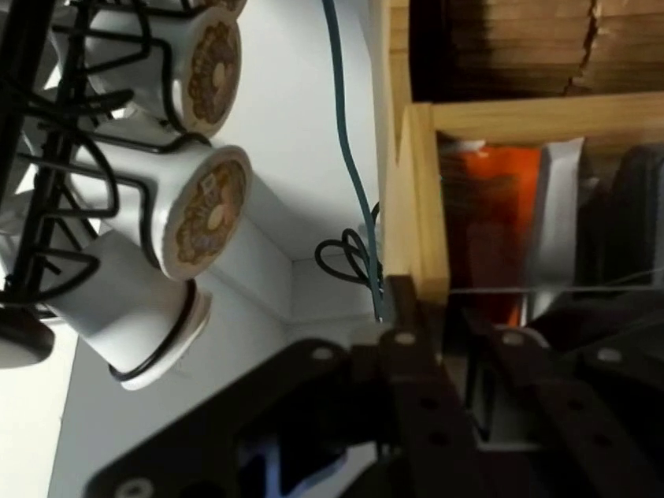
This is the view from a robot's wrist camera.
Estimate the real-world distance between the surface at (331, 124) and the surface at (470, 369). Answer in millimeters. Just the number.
499

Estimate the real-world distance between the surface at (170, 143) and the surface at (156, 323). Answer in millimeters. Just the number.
67

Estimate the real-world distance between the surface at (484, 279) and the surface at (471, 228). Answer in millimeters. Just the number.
16

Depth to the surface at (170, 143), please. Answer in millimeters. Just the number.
184

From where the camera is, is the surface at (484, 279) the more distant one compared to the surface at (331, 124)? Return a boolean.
False

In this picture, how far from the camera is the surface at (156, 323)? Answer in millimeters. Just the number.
209

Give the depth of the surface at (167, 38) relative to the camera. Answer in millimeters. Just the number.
202

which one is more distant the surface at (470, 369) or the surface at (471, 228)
surface at (471, 228)

